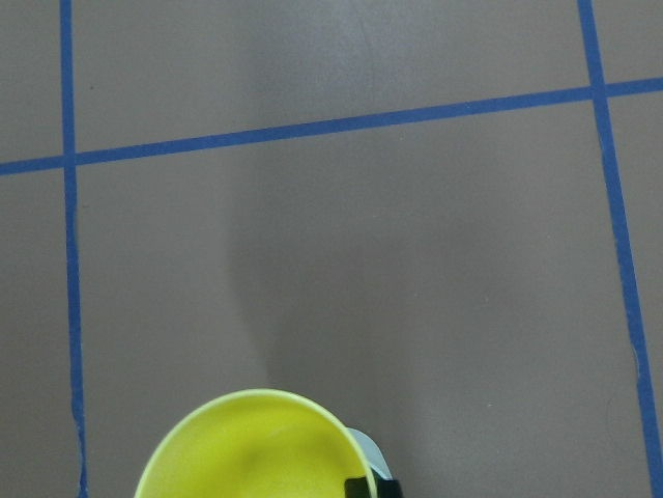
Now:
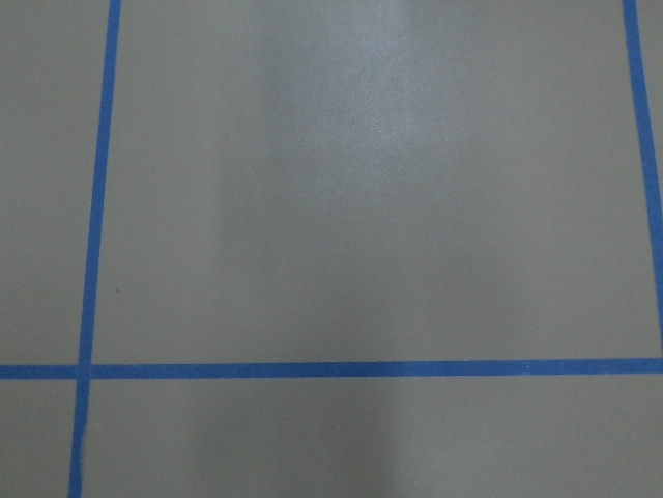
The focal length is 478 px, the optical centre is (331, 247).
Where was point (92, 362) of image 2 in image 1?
[76, 151]
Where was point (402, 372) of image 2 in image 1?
[356, 126]
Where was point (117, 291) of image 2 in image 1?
[92, 87]
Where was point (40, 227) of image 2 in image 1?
[16, 40]
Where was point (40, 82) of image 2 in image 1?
out of view
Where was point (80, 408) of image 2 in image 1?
[69, 192]
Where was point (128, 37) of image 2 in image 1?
out of view
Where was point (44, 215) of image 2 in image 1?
[17, 29]
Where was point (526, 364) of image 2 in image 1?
[467, 106]
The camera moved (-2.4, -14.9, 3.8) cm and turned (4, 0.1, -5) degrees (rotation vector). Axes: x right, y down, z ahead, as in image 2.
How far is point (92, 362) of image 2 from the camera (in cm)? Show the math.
In image 1: (76, 151)
Lens distortion: small
Corrected for the turn = (76, 151) rotated by (-4, -0.1, 5) degrees = (86, 164)
Parallax in y = 164 - 362 = -198 px
Pixels from centre = 164 - 247 = -83 px
Depth = (focal length × move down - pixels from centre × move ahead) / parallax = (478 × (-14.9) - (-83) × 3.8) / (-198) = (-7122.2 - (-315.4)) / (-198) = -6806.8 / (-198) = 34.4 cm
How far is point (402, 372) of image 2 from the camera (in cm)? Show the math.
In image 1: (356, 126)
Lens distortion: small
Corrected for the turn = (356, 126) rotated by (-4, -0.1, 5) degrees = (364, 163)
Parallax in y = 163 - 372 = -209 px
Pixels from centre = 163 - 247 = -84 px
Depth = (focal length × move down - pixels from centre × move ahead) / parallax = (478 × (-14.9) - (-84) × 3.8) / (-209) = (-7122.2 - (-319.2)) / (-209) = -6803 / (-209) = 32.6 cm
